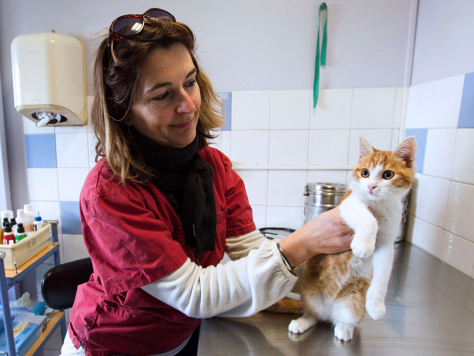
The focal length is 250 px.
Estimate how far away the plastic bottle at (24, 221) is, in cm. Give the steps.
Edge pixels: (17, 209), (33, 230)
Real size ~ 14.2 cm
Size in the image = sqrt((33 - 17)**2 + (230 - 209)**2) = 26 px
Depth = focal length * real size / size in the image = 250 * 14.2 / 26 = 136.5 cm
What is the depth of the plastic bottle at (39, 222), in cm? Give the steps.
Edge pixels: (36, 211), (39, 229)
Real size ~ 10.2 cm
Size in the image = sqrt((39 - 36)**2 + (229 - 211)**2) = 18 px
Depth = focal length * real size / size in the image = 250 * 10.2 / 18 = 141.7 cm
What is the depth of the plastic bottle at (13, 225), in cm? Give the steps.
Edge pixels: (10, 218), (14, 231)
Real size ~ 7.2 cm
Size in the image = sqrt((14 - 10)**2 + (231 - 218)**2) = 14 px
Depth = focal length * real size / size in the image = 250 * 7.2 / 14 = 128.6 cm
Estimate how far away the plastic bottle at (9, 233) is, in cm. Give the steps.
Edge pixels: (8, 222), (8, 244)
Real size ~ 10.8 cm
Size in the image = 244 - 222 = 22 px
Depth = focal length * real size / size in the image = 250 * 10.8 / 22 = 122.7 cm
